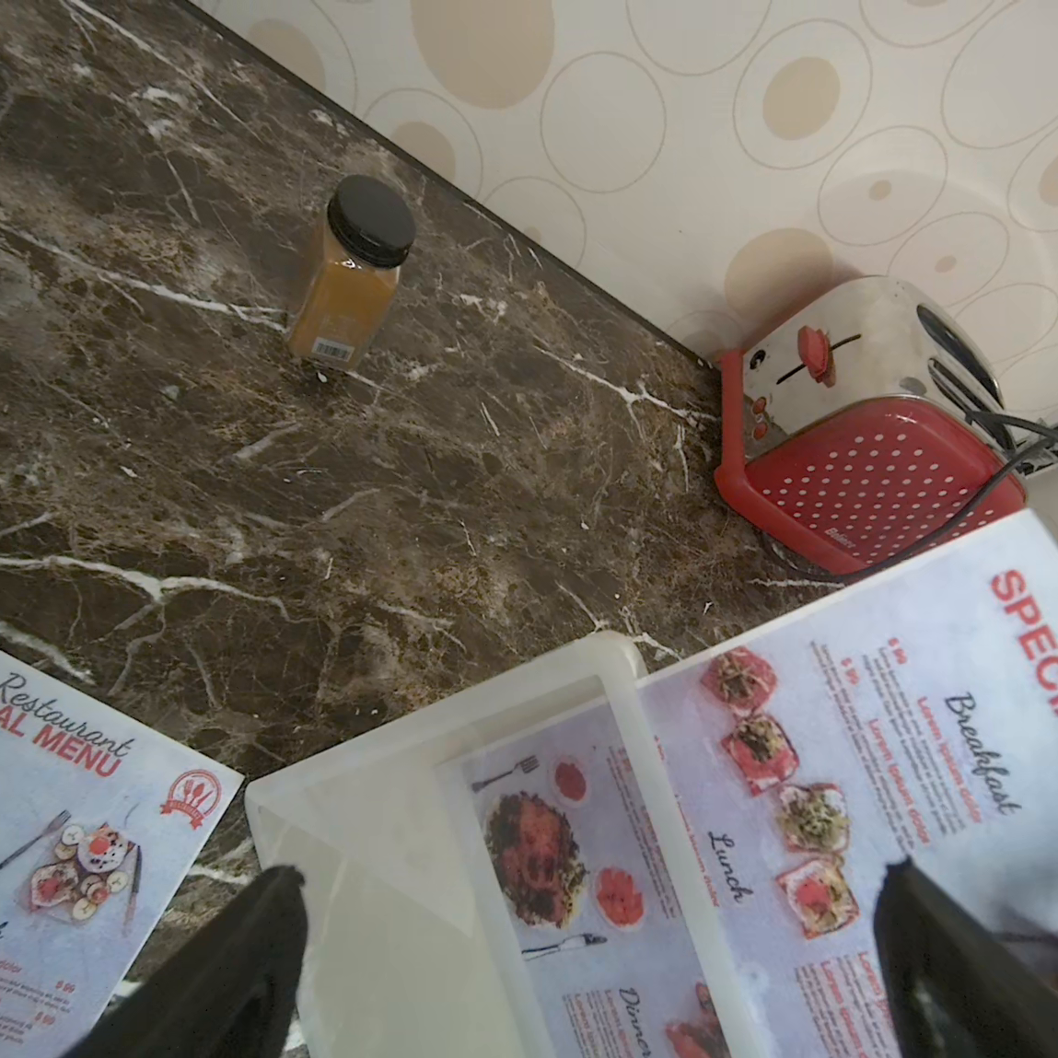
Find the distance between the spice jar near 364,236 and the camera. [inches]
12.3 in.
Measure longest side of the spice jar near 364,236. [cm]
10.4 cm.
